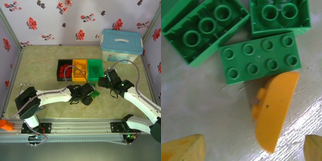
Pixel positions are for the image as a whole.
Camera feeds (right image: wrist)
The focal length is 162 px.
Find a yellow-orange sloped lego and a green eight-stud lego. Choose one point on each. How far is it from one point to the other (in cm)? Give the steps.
Yellow-orange sloped lego: at (275, 106), depth ≈ 11.9 cm
Green eight-stud lego: at (260, 63), depth ≈ 13.1 cm
Offset across the image ≈ 3.5 cm
Depth offset = 13.1 − 11.9 = 1.2 cm
Straight-line distance = √(offset across the image² + depth offset²) = √(3.5² + 1.2²) = 3.7 cm
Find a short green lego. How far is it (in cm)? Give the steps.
Position in the image: (279, 14)
Edge pixels: (251, 16), (309, 10)
Apparent size = √((309 − 251)² + (16 − 10)²) = 58 px
Actual size ≈ 4.6 cm
Depth = focal length × actual size ÷ apparent size = 162 × 4.6 ÷ 58 = 12.8 cm
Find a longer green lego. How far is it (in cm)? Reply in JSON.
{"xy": [207, 30], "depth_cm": 13.4}
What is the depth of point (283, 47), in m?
0.132
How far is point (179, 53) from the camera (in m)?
0.125
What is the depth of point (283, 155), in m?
0.151
